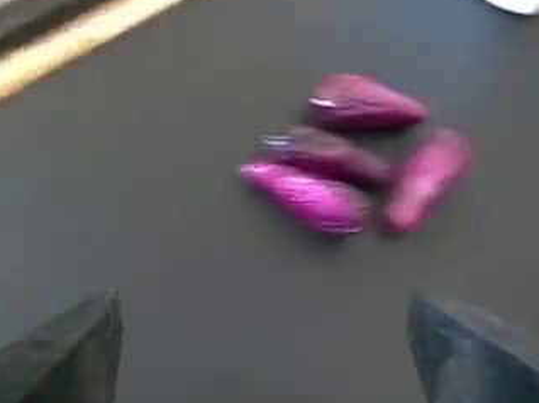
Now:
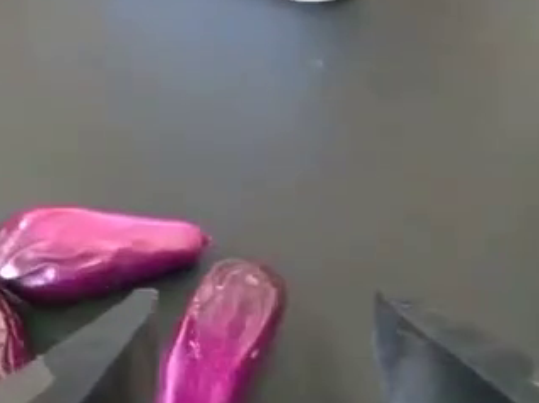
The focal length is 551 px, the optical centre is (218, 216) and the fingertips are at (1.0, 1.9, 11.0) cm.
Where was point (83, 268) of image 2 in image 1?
[374, 110]
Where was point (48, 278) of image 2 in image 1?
[354, 111]
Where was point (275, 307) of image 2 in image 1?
[466, 159]
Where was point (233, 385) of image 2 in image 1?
[435, 188]
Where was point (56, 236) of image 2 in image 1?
[360, 90]
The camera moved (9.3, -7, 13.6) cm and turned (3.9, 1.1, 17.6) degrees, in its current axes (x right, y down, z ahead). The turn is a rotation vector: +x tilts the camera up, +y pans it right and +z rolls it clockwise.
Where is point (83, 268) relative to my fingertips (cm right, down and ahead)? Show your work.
Match in image 1: (374, 110)
Lens distortion: small
Without the rotation = (374, 110) rotated by (-3.9, -1.1, -17.6) degrees = (328, 109)
Shift in x = 328 - 83 = 245 px
Pixels from centre = 328 - 218 = 110 px
Depth = (focal length × move right - pixels from centre × move ahead) / shift = (551 × 9.3 - 110 × 13.6) / 245 = (5124.3 - 1496) / 245 = 3628.3 / 245 = 14.8 cm
Right of the camera = (x - centre x) × depth / focal length = (83 - 218) × 14.8 / 551 = -3.6 cm
Down from the camera = (y - centre y) × depth / focal length = (268 - 216) × 14.8 / 551 = 1.4 cm
From the fingertips = (right, down, depth) - fingertips = (-3.6, 1.4, 14.8) - (1.0, 1.9, 11.0) = (-4.6, -0.5, 3.8) cm
Between the fingers? no
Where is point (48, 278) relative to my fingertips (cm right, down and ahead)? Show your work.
Match in image 1: (354, 111)
Lens distortion: small
Without the rotation = (354, 111) rotated by (-3.9, -1.1, -17.6) degrees = (310, 115)
Shift in x = 310 - 48 = 262 px
Pixels from centre = 310 - 218 = 92 px
Depth = (focal length × move right - pixels from centre × move ahead) / shift = (551 × 9.3 - 92 × 13.6) / 262 = (5124.3 - 1251.2) / 262 = 3873.1 / 262 = 14.8 cm
Right of the camera = (x - centre x) × depth / focal length = (48 - 218) × 14.8 / 551 = -4.6 cm
Down from the camera = (y - centre y) × depth / focal length = (278 - 216) × 14.8 / 551 = 1.7 cm
From the fingertips = (right, down, depth) - fingertips = (-4.6, 1.7, 14.8) - (1.0, 1.9, 11.0) = (-5.6, -0.2, 3.8) cm
Between the fingers? no
